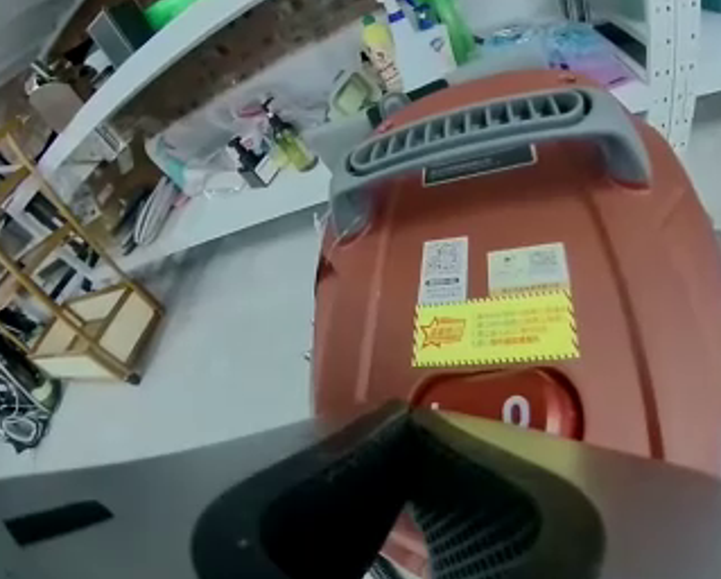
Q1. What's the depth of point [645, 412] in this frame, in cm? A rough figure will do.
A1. 8 cm

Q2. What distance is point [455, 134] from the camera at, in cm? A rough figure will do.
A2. 13 cm

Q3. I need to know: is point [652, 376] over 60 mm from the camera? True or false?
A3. True

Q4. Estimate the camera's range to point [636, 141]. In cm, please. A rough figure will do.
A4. 9 cm

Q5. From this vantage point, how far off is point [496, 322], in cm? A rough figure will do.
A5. 12 cm

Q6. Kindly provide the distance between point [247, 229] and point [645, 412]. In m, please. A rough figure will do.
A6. 1.17 m

